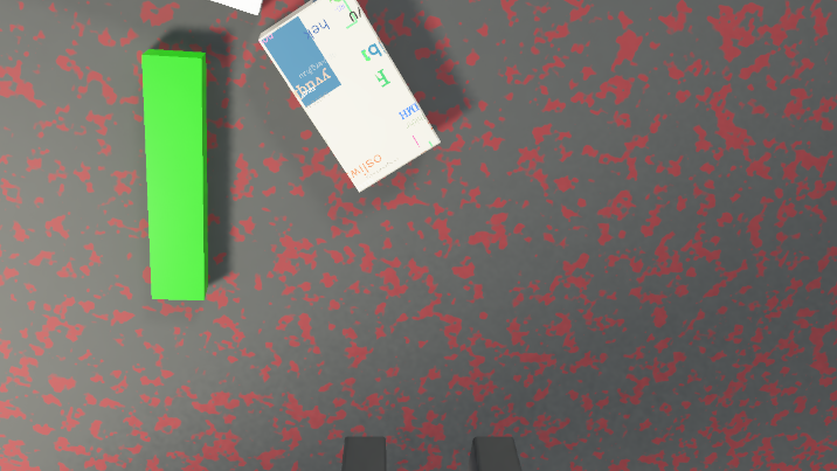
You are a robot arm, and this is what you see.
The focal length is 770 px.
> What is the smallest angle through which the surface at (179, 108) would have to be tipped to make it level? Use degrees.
0
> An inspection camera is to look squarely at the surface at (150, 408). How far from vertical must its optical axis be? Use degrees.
0
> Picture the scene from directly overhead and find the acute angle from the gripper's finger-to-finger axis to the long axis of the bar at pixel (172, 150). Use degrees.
86
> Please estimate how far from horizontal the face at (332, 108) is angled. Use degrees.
0
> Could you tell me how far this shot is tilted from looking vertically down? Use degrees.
23
